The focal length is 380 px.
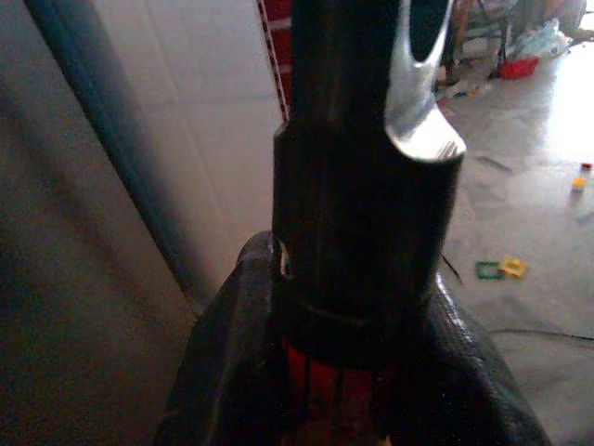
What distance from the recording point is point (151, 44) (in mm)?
524

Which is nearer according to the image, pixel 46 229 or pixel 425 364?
pixel 425 364

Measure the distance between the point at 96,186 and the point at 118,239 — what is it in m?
0.09

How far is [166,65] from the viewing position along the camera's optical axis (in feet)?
1.75

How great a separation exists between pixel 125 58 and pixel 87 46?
7.6 centimetres

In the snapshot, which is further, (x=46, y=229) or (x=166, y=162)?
(x=166, y=162)

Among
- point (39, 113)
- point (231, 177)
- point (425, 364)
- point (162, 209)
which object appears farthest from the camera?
point (162, 209)

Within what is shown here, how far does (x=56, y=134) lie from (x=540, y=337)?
3.551ft

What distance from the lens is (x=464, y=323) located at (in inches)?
2.57

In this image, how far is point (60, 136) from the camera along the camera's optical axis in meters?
0.53

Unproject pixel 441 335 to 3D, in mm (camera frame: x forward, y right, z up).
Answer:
(62, 24, -19)

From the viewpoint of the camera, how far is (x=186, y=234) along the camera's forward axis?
30.82 inches

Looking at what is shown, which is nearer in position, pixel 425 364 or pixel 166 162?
pixel 425 364

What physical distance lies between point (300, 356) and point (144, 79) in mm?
610

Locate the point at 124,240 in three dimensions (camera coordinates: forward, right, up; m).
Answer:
(0.634, -0.292, -0.029)

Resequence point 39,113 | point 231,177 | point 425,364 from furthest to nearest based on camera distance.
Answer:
point 231,177 → point 39,113 → point 425,364

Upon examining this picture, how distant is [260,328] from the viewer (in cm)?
6.2

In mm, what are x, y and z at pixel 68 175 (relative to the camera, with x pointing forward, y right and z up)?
(541, -330, 69)

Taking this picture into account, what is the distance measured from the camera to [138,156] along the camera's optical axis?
69.8 centimetres

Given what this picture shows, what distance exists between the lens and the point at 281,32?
425 mm

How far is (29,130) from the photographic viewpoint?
1.610 feet

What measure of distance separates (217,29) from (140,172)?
0.36 meters

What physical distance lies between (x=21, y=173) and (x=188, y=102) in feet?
0.77
